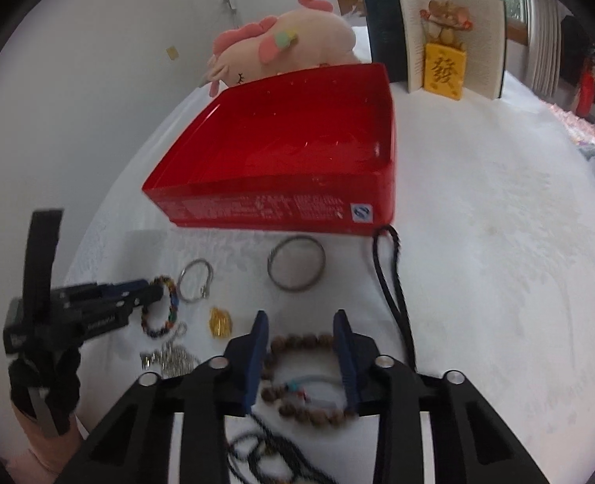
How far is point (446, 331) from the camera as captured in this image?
13.4cm

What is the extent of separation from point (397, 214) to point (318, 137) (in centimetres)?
15.3

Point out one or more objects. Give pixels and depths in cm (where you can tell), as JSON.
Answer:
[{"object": "brown wooden bead bracelet", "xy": [300, 340]}, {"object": "pink plush toy", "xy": [284, 50], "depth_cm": 32.1}, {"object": "black bead necklace", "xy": [284, 466]}, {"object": "black cord", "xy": [391, 285]}, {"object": "gold ornament", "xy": [446, 53]}, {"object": "silver chain", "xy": [167, 357]}]

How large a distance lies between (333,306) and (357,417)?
3.24 inches

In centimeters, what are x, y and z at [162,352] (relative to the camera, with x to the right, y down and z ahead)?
(-13.0, 10.3, 18.6)

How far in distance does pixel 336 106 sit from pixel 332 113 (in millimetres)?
19

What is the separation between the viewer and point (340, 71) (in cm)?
26.5

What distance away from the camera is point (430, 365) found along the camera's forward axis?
0.413 feet

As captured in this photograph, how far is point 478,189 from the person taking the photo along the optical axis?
0.182m

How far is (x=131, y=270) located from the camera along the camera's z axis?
26.2 cm

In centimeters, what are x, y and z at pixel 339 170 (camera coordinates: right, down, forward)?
(4.3, -7.4, 24.1)

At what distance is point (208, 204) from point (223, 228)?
3.8 centimetres

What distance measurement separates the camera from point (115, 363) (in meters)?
0.194

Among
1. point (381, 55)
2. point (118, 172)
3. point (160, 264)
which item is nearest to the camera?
point (160, 264)

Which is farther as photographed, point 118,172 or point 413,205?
point 118,172

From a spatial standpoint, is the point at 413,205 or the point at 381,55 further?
the point at 381,55

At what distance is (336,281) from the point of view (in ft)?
0.587

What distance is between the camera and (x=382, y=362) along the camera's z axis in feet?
0.238
